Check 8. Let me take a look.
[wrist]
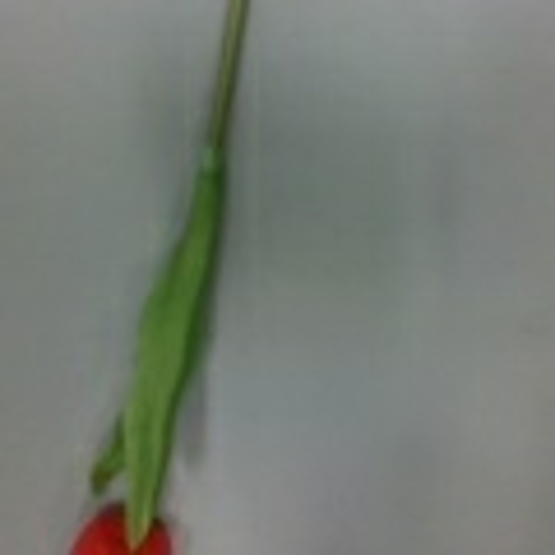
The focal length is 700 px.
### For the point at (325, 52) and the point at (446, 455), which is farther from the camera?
The point at (446, 455)

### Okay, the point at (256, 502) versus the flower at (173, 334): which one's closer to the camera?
The flower at (173, 334)

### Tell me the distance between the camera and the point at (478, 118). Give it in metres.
0.207 m

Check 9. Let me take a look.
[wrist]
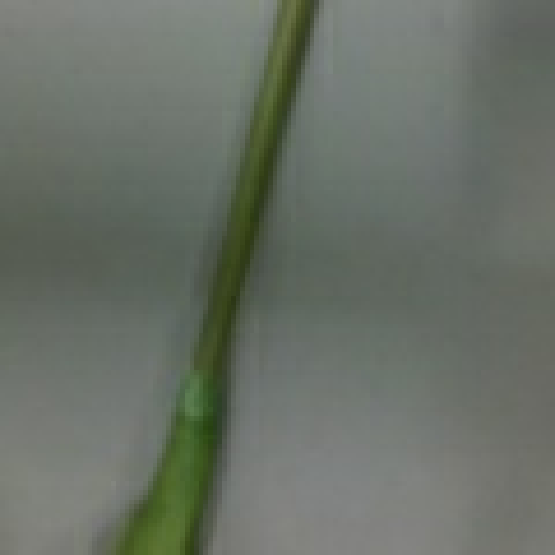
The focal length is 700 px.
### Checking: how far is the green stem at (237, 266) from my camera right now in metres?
0.112 m

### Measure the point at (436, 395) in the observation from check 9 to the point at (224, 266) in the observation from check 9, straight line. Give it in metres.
0.041 m

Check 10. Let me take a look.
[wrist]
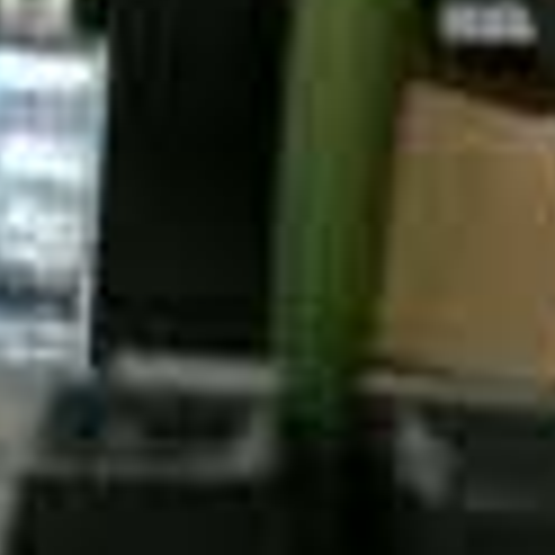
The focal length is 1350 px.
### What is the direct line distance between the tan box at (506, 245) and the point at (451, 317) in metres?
0.084 m

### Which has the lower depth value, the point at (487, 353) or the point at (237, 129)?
The point at (237, 129)

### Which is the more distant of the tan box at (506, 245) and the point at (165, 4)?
The tan box at (506, 245)

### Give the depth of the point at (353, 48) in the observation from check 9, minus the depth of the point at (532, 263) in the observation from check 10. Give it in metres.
-1.118 m

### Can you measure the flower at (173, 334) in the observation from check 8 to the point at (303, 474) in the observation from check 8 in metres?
0.074 m

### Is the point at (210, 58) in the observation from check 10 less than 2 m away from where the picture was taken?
Yep

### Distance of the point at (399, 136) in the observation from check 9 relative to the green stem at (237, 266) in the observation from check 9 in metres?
0.032 m

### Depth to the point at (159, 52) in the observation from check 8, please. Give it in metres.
0.207 m

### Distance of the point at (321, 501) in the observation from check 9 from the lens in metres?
0.124 m

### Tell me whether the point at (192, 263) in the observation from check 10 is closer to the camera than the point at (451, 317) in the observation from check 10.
Yep

